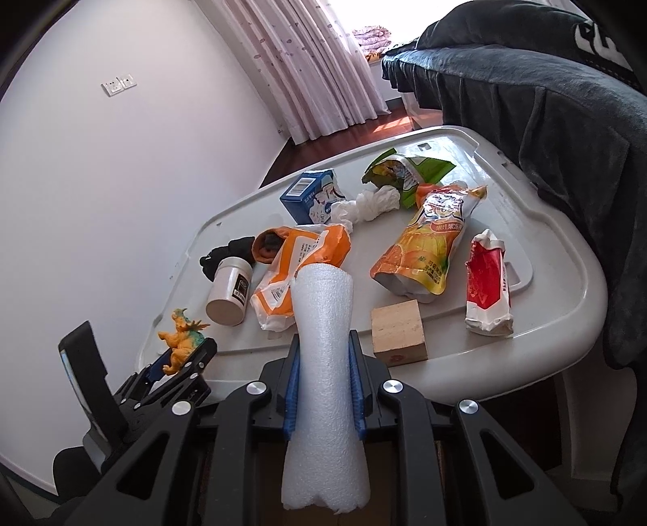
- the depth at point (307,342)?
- Point (307,342) sits about 0.104 m away.
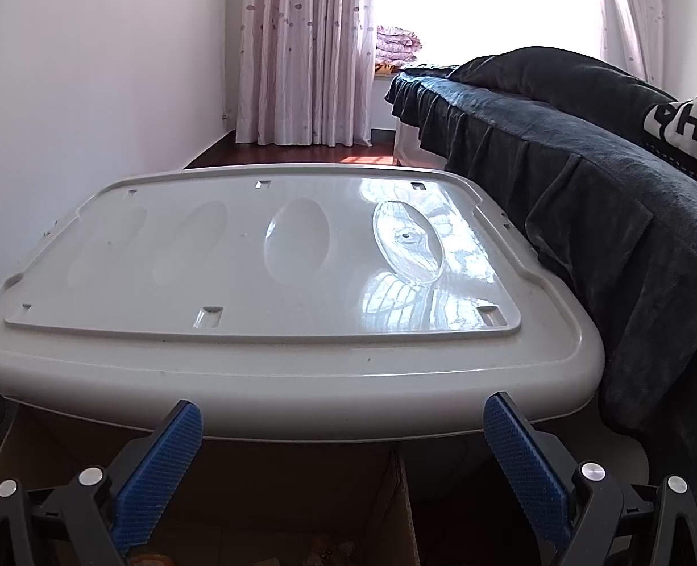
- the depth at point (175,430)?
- Point (175,430) sits about 0.085 m away.
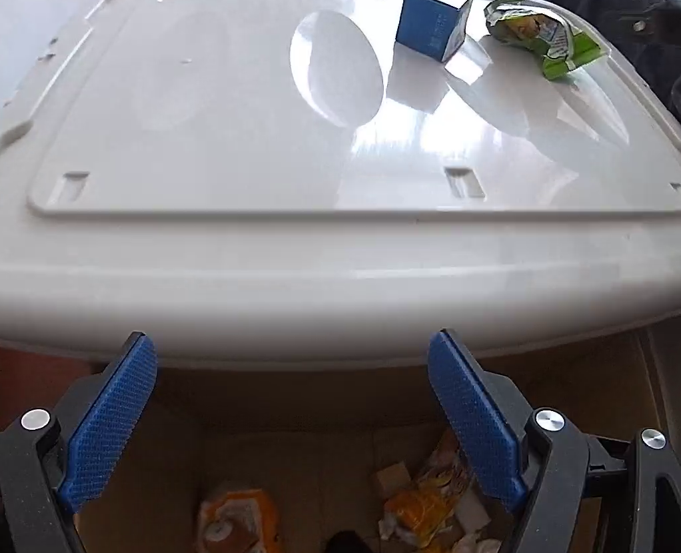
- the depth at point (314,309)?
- Point (314,309) sits about 0.169 m away.
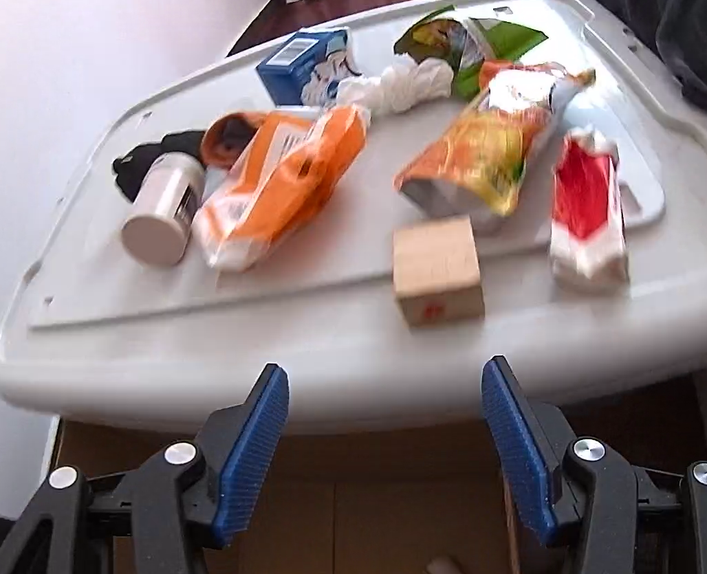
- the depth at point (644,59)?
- Point (644,59) sits about 0.242 m away.
